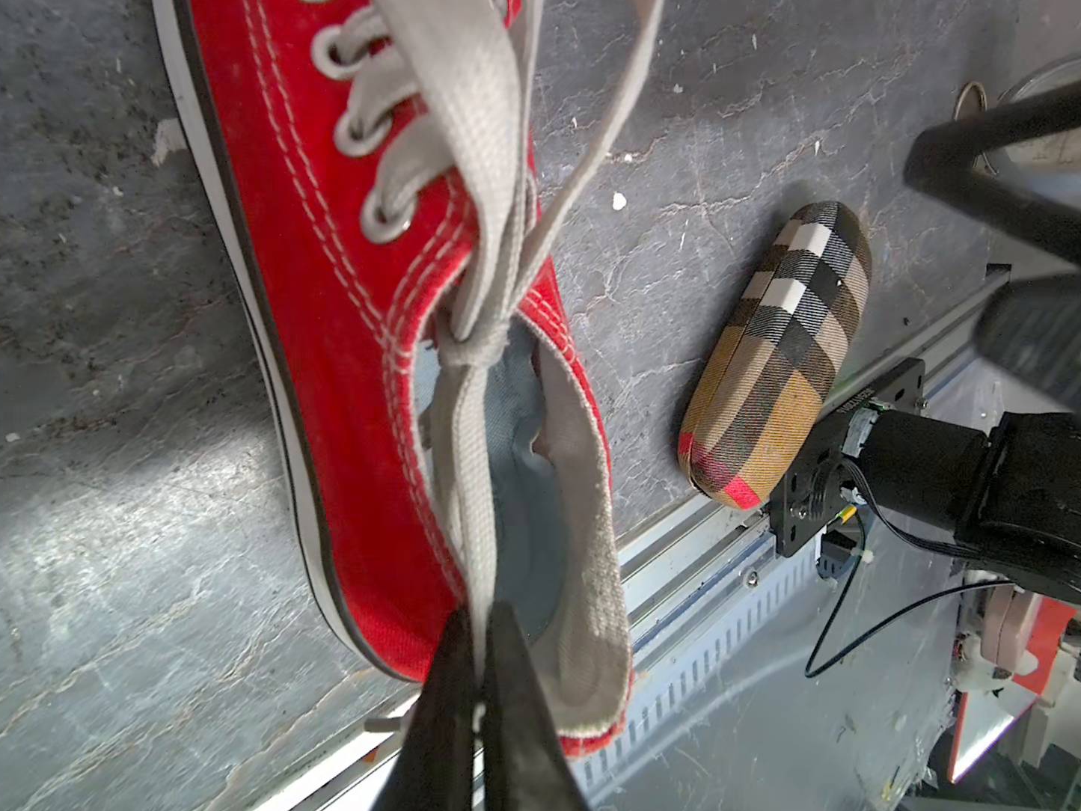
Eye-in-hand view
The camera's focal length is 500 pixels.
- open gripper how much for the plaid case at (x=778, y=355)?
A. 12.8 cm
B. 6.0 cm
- B.
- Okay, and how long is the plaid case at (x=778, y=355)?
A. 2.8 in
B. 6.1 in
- B.
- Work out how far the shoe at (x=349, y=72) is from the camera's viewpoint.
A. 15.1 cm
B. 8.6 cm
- B.
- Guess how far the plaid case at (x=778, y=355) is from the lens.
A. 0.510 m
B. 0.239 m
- B.
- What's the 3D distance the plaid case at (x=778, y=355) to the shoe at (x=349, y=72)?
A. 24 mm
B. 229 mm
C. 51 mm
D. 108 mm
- B.
